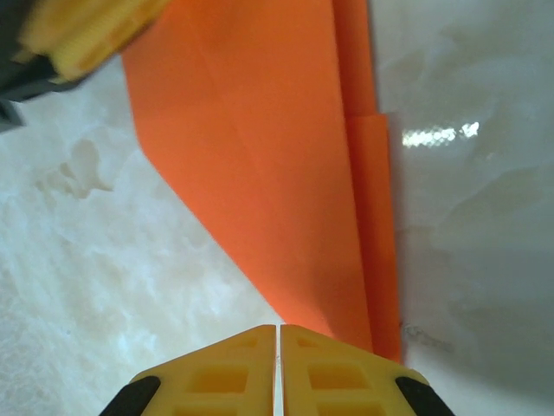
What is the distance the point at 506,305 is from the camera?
0.077m

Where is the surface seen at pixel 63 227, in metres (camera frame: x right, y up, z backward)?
(-0.121, -0.009, -0.191)

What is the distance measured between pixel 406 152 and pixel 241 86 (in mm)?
47

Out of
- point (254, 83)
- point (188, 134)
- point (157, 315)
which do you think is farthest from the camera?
point (157, 315)

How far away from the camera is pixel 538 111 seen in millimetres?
66

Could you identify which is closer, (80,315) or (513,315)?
(513,315)

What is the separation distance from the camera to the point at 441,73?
0.073 m

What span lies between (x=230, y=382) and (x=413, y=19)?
0.087m

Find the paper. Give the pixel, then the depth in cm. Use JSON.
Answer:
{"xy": [260, 156], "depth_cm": 9.6}

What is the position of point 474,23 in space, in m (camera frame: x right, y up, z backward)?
(0.040, 0.038, -0.068)

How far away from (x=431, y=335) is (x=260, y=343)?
0.151 ft

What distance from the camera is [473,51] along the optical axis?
0.227ft

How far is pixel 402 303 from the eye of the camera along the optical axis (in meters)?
0.091

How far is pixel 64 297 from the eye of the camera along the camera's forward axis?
216 mm

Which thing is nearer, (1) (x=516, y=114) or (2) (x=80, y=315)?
(1) (x=516, y=114)

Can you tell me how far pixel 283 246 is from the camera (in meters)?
0.100

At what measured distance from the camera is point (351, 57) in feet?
0.257

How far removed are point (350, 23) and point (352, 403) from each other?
0.079m
